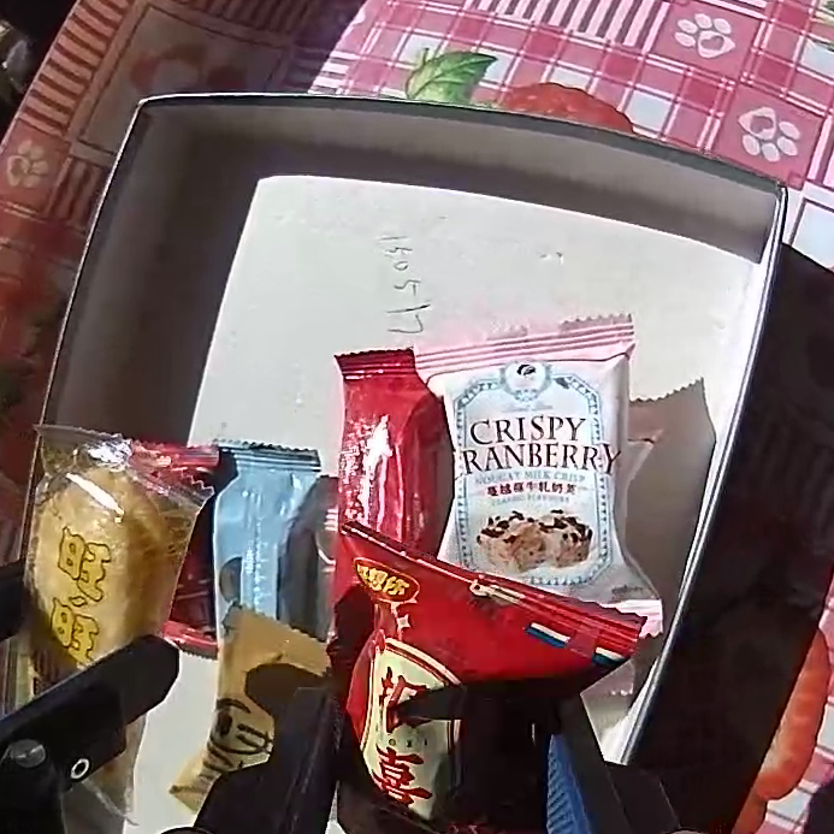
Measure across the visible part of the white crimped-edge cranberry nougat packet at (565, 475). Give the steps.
Real size ≈ 4.7 cm
Endpoints: (454, 486), (633, 469)
Size in the image = √((633 − 454)² + (486 − 469)²) = 180 px
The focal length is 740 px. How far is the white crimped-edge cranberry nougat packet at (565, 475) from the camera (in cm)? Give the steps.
Distance = focal length × real size / size in the image = 740 × 4.7 / 180 = 19.3 cm
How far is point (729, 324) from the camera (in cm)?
21.4
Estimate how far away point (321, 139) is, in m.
0.242
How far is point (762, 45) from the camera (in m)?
0.206
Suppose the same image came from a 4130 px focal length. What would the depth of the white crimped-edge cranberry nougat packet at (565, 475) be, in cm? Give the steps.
Distance = focal length × real size / size in the image = 4130 × 4.7 / 180 = 107.8 cm
